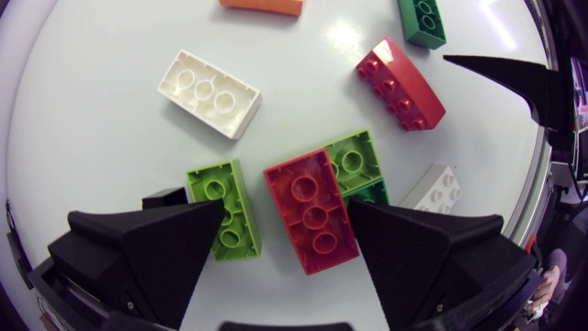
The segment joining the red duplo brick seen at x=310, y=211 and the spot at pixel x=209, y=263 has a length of 10.2 centimeters.
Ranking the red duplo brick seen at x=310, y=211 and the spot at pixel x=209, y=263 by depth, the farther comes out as the spot at pixel x=209, y=263.
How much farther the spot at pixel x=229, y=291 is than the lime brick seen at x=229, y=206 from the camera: 2.0 centimeters.
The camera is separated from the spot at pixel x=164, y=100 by 13.7 centimeters.
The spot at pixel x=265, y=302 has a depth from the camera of 14.4 centimeters.
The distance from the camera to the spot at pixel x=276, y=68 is 13.6 centimeters.
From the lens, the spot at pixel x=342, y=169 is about 12.1 centimeters away.
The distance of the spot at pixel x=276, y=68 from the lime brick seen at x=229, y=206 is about 9.6 centimeters.
